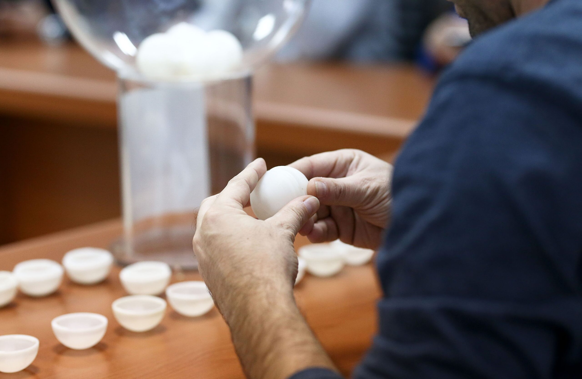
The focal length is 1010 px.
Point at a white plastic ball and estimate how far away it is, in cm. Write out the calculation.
Location: (277, 190)
Endpoints: (252, 210), (301, 172)
Size in the image = sqrt((301 - 252)^2 + (210 - 172)^2) = 62 px
Real size ≈ 4.8 cm
Depth = focal length * real size / size in the image = 1010 * 4.8 / 62 = 78.2 cm
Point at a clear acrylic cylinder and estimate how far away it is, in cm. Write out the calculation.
Location: (176, 159)
Endpoints: (139, 260), (204, 82)
Size in the image = sqrt((204 - 139)^2 + (260 - 82)^2) = 189 px
Real size ≈ 19.0 cm
Depth = focal length * real size / size in the image = 1010 * 19.0 / 189 = 101.5 cm
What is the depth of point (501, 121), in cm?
62.3
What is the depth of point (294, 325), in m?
0.696
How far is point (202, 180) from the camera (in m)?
1.030
